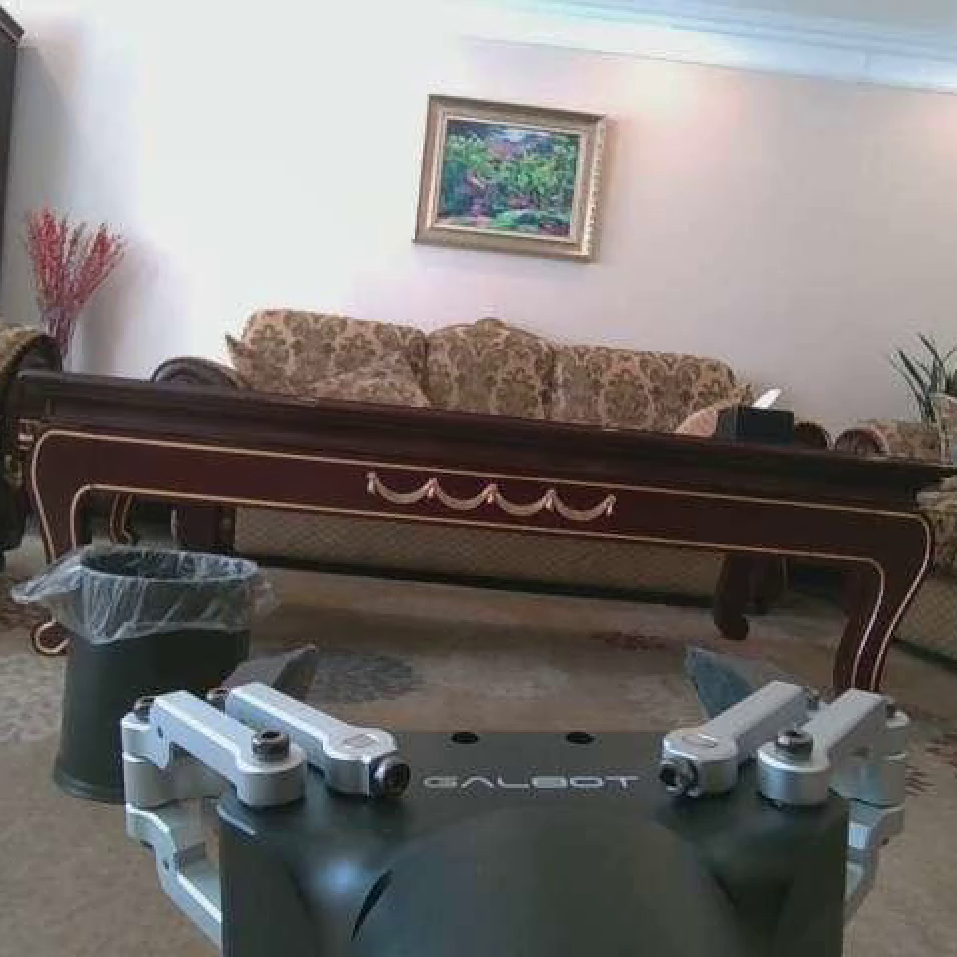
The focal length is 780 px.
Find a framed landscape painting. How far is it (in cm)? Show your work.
Position in the image: (511, 174)
Edge pixels: (424, 168), (598, 187)
Span in the image = sqrt((598 - 424)^2 + (187 - 168)^2) = 175 px
Real span: about 77.3 cm
Distance = focal length * real span / span in the image = 780 * 77.3 / 175 = 344.5 cm
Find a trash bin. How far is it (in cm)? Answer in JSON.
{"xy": [158, 623], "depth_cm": 86.2}
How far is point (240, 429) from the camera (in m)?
1.393
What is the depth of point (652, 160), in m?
3.459
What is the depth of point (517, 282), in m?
3.469
